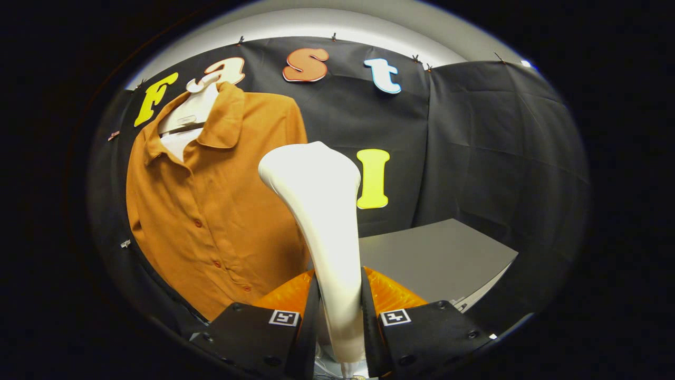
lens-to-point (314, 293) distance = 3.7 inches
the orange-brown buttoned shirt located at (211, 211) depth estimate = 8.9 inches
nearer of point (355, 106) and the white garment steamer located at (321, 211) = The white garment steamer located at (321, 211)
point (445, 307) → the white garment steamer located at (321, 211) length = 4.0 inches
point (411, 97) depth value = 30.7 inches
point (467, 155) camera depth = 29.1 inches
